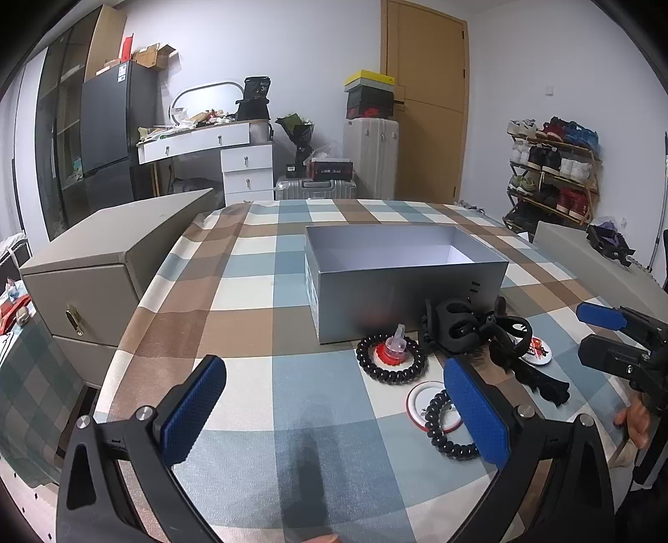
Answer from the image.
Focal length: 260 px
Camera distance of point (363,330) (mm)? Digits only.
203
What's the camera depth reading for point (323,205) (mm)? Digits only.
567
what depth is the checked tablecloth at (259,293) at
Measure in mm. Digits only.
260
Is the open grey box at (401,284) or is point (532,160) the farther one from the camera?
point (532,160)
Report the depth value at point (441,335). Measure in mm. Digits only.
174
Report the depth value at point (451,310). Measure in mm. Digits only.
189
